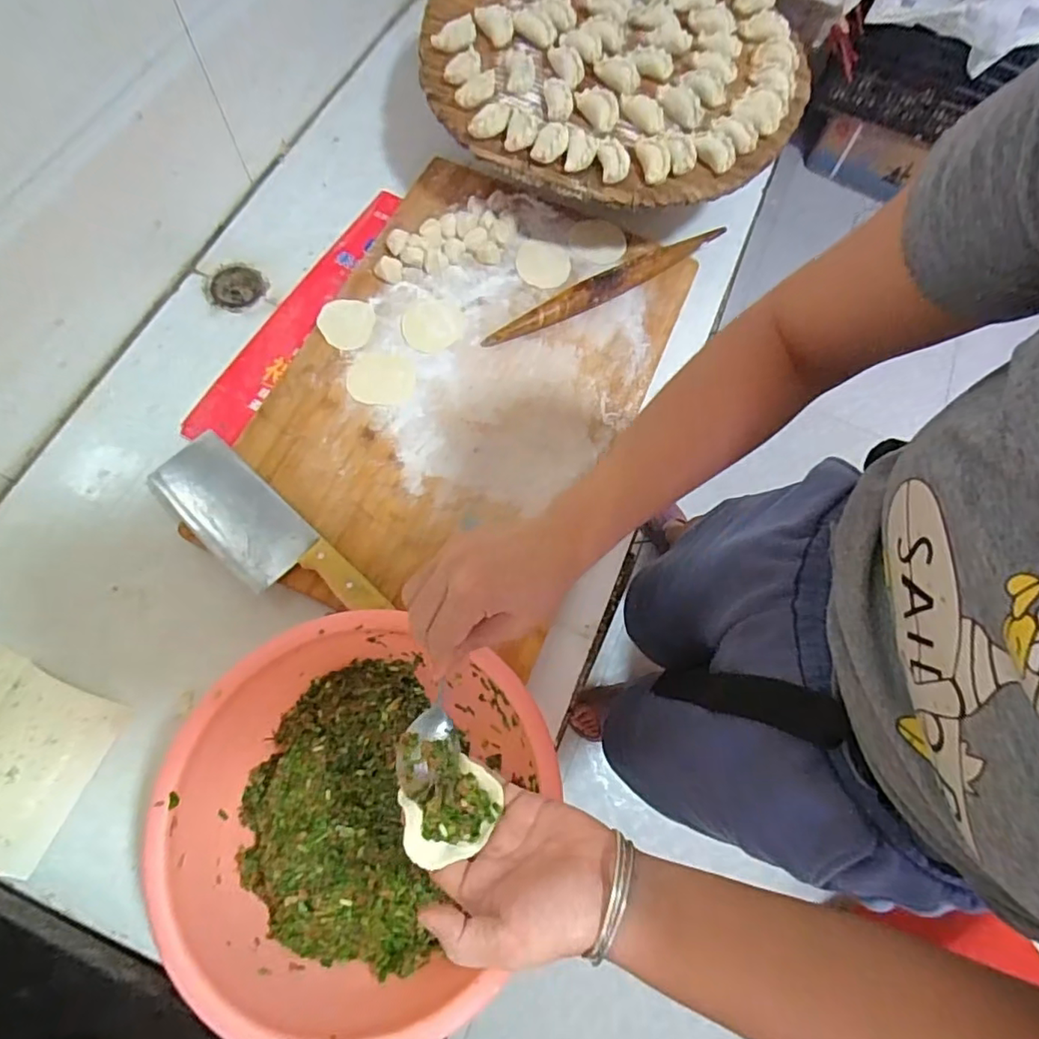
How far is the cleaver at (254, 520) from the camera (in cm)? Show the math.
Endpoints: (204, 434), (388, 609)
Physical span ~ 24.7 cm
Span in pixels = sqrt((388 - 204)**2 + (609 - 434)**2) = 254 px
Focal length ~ 570 px
Distance from the camera = focal length * physical span / span in pixels = 570 * 24.7 / 254 = 55.4 cm
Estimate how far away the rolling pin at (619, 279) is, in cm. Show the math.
Endpoints: (484, 346), (722, 228)
Physical span ~ 31.2 cm
Span in pixels = sqrt((722 - 484)**2 + (346 - 228)**2) = 266 px
Distance from the camera = focal length * physical span / span in pixels = 570 * 31.2 / 266 = 66.9 cm
